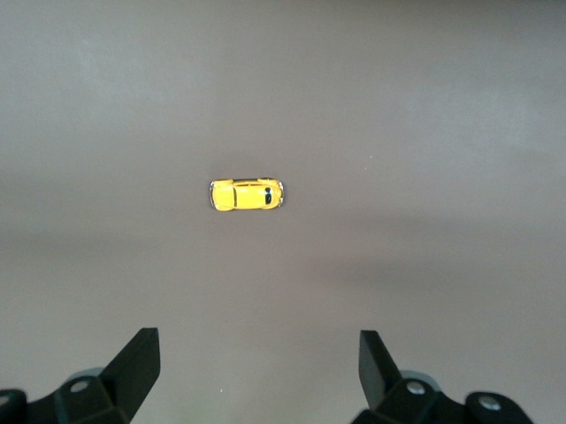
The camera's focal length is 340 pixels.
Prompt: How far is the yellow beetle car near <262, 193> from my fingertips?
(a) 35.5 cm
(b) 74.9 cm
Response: (a)

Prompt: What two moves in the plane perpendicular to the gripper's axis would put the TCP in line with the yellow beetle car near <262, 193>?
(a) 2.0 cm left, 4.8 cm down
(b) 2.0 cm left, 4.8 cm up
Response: (b)

